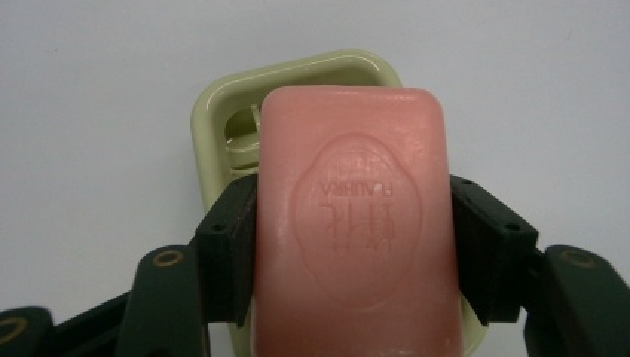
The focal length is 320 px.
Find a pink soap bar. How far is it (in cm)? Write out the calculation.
Location: (357, 292)
Opposite edges: (257, 221), (450, 221)
Size in pixels = 450 − 257 = 193 px
True size ≈ 4.9 cm
Distance from the camera = focal length × true size / size in pixels = 320 × 4.9 / 193 = 8.1 cm
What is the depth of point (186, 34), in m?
0.17
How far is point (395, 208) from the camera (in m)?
0.08
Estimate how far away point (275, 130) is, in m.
0.08
